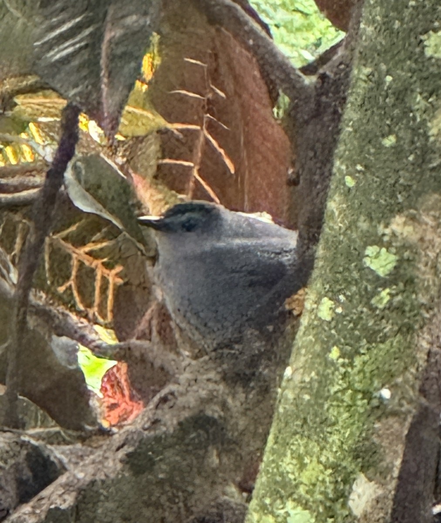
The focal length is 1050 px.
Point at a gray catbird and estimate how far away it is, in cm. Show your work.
Position in the image: (222, 270)
Endpoints: (139, 219), (283, 300)
Apparent size = √((283 - 139)² + (300 - 219)²) = 165 px
Actual size ≈ 9.0 cm
Distance = focal length × actual size / apparent size = 1050 × 9.0 / 165 = 57.3 cm
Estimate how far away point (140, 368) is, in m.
0.599
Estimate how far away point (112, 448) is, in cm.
56.6
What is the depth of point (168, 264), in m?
0.578
